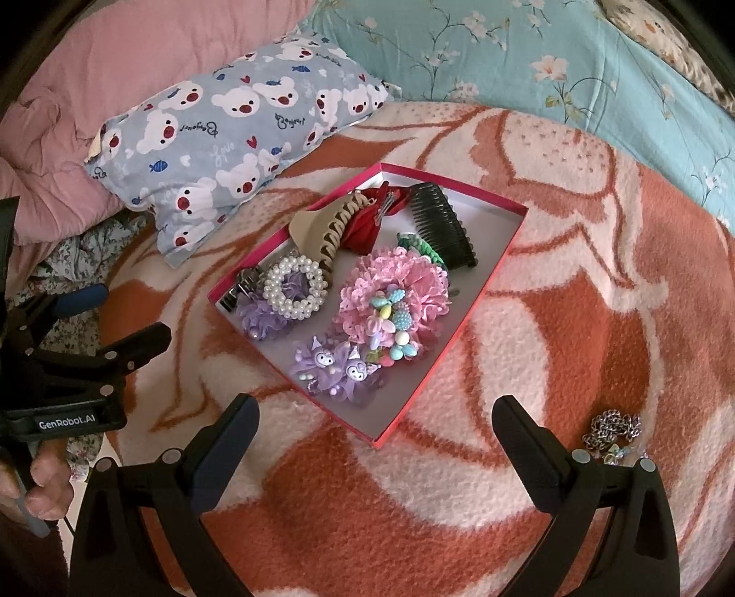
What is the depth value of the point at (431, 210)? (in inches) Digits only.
11.7
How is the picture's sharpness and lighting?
Fairly clear, softly lit, dark corners
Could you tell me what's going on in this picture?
A shallow red-edged box of hair accessories sits on an orange and cream patterned blanket on a bed, with black gripper jaws in the foreground and pillows and bedding behind.
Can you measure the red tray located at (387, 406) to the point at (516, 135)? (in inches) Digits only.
17.8
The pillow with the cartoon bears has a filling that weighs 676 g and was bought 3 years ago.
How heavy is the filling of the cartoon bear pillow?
676 g
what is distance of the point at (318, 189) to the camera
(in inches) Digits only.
14.8
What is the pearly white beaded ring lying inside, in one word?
Box
